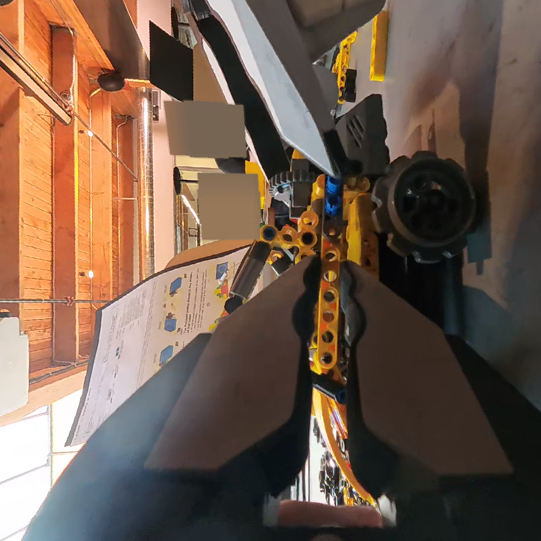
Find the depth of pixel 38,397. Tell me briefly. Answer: It's roughly 412.8 cm from the lens.
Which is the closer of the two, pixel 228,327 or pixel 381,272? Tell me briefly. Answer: Looks like pixel 228,327.
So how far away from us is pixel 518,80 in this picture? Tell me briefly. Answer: It's about 11.1 cm away.
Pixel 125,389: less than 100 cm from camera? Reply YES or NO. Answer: YES
